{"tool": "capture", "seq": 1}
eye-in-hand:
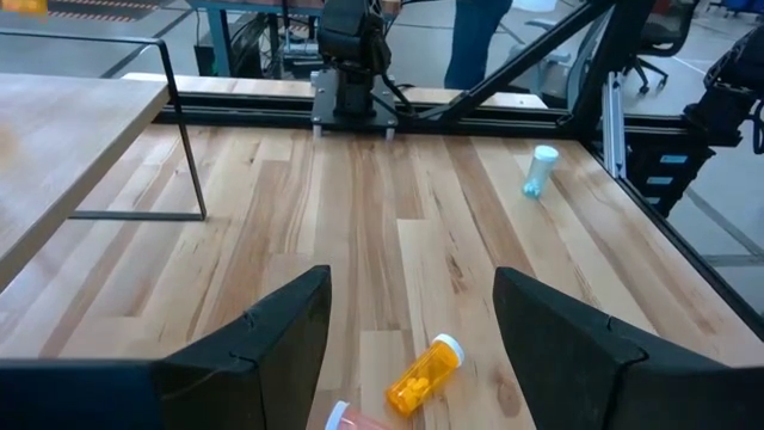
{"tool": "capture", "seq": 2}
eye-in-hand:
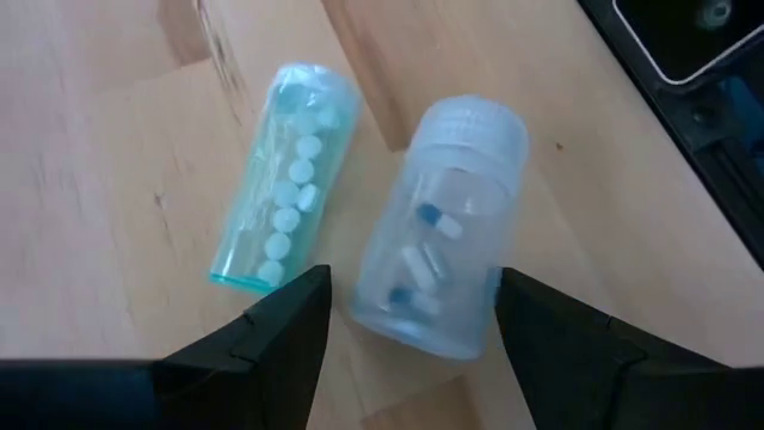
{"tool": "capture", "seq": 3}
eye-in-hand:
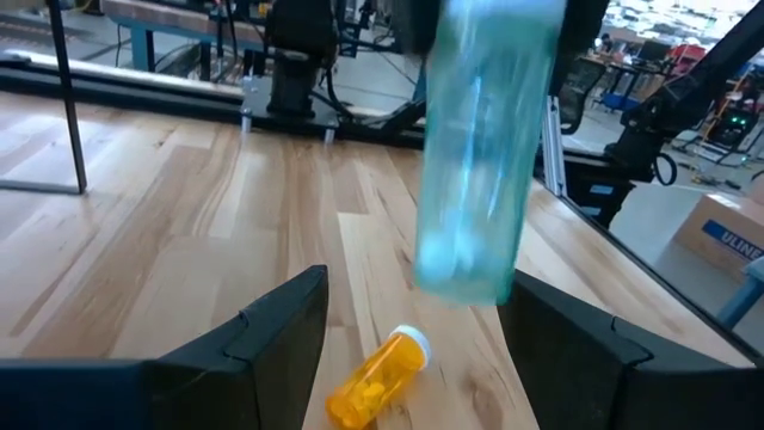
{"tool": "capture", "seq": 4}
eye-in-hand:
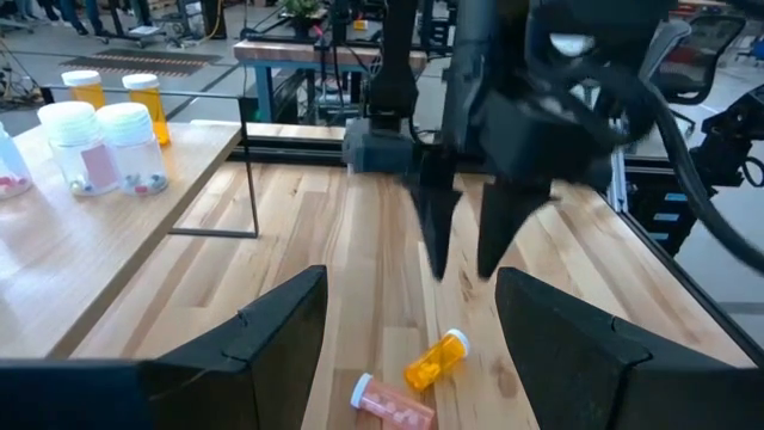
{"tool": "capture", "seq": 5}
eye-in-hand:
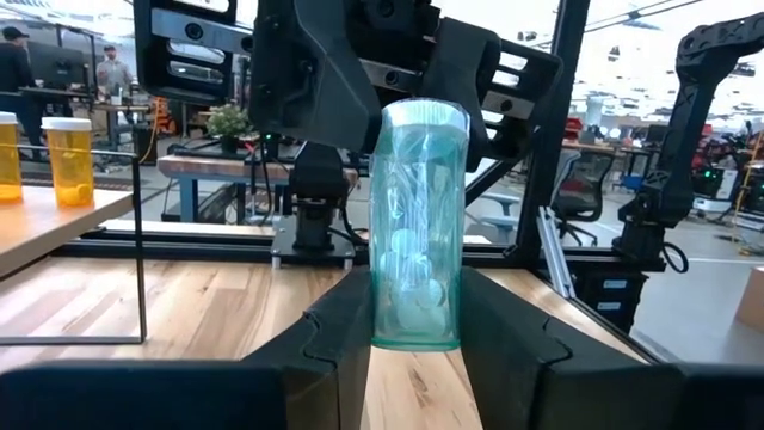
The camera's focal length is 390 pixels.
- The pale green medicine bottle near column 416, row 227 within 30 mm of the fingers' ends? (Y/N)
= Y.
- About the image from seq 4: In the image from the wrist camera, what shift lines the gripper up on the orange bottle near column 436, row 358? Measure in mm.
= 35 to the right, then 179 down
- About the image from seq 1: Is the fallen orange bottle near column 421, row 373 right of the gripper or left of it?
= right
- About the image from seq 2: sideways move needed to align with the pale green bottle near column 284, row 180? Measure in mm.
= 38 to the left
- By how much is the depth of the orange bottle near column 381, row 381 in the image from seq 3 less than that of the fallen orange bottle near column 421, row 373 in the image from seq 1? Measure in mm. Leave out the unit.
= 80
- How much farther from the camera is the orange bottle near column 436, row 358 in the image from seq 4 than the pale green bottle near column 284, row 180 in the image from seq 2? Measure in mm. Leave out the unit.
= 234
